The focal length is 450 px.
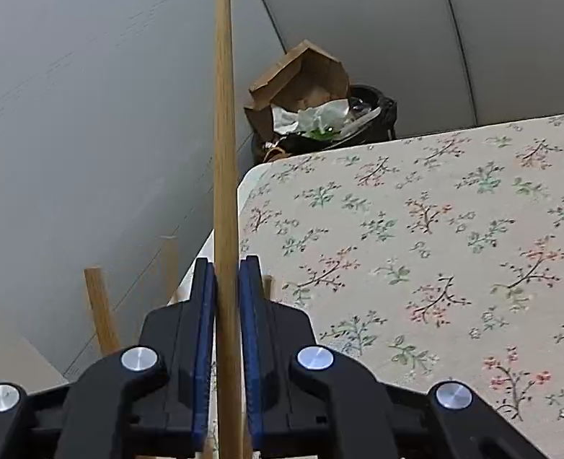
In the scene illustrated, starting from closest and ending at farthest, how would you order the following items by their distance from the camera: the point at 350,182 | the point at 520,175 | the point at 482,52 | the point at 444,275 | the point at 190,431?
1. the point at 190,431
2. the point at 444,275
3. the point at 520,175
4. the point at 350,182
5. the point at 482,52

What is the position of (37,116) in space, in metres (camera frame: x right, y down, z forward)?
(-0.287, -0.127, 0.456)

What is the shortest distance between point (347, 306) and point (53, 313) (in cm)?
33.9

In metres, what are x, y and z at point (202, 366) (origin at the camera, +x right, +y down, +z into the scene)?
(-0.015, 0.027, 0.083)

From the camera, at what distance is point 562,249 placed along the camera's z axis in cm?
34.3

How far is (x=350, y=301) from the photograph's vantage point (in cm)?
40.6

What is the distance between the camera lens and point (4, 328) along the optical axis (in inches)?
11.75

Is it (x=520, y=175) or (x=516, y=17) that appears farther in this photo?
(x=516, y=17)

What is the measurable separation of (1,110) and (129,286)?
0.950ft

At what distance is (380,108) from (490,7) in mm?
355

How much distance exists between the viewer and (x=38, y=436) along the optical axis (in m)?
0.064

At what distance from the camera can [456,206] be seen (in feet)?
1.447

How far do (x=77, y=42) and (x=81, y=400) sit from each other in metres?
0.559

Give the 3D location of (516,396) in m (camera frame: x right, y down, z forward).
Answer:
(0.170, 0.124, 0.273)

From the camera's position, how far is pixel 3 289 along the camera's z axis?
421mm

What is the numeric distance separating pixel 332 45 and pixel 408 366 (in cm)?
77.7

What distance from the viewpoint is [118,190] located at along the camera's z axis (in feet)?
1.867

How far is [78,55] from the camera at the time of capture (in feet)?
1.646

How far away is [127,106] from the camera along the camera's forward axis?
0.578 metres

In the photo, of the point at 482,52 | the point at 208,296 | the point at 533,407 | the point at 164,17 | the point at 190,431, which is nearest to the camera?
the point at 190,431

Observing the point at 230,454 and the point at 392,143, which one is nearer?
the point at 230,454

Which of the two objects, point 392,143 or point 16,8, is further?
point 392,143

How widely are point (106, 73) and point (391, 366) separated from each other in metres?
0.501
